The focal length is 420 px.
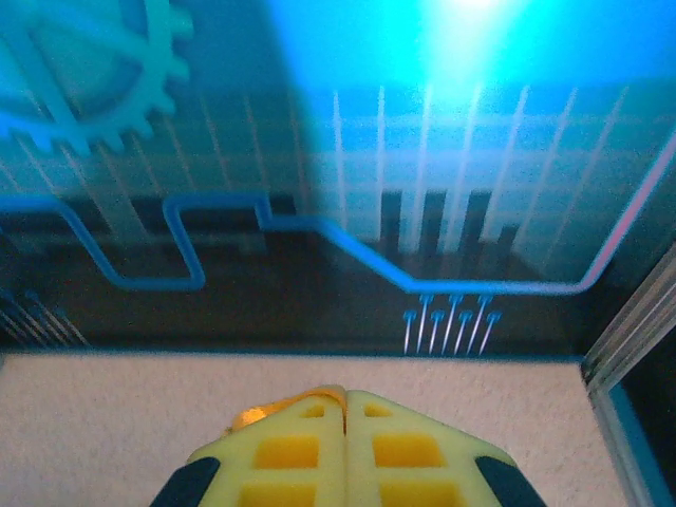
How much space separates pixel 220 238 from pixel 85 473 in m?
0.357

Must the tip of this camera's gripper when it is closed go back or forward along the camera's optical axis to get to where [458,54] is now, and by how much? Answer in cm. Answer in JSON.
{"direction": "forward", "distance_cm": 21.3}

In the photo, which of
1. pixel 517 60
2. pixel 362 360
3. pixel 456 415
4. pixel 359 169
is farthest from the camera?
pixel 362 360

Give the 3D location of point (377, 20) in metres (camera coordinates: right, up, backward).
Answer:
(0.027, 0.169, -0.292)

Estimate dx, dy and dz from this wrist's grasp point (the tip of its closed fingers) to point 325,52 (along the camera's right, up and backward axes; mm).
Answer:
(-12, 190, -218)

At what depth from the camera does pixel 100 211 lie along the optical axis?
44.5cm

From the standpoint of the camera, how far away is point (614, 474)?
488 mm

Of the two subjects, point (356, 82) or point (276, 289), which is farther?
point (276, 289)

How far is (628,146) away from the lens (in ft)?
1.152

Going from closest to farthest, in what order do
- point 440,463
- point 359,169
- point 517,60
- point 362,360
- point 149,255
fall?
1. point 440,463
2. point 517,60
3. point 359,169
4. point 149,255
5. point 362,360

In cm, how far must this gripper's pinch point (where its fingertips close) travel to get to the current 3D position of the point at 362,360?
52.9

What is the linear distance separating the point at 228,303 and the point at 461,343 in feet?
1.094

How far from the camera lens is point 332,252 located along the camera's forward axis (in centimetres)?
47.4

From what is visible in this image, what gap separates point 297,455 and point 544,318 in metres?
0.547

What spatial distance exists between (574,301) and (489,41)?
354 millimetres

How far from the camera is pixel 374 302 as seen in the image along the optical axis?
0.537 metres

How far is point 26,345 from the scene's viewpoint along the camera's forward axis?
0.667 metres

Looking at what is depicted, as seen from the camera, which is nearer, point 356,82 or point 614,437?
point 356,82

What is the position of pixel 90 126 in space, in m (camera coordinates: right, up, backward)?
(-0.224, 0.118, -0.369)

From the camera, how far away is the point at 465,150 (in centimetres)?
36.6

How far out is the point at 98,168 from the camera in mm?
403

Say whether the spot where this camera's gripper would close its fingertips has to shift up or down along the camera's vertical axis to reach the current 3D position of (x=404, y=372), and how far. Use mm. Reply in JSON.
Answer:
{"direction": "down", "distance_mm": 129}

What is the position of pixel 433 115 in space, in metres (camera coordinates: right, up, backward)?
(0.078, 0.118, -0.343)

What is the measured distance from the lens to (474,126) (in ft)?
1.142

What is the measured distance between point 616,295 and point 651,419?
0.545ft

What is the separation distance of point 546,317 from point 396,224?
261mm

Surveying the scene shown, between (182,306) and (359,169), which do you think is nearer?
(359,169)
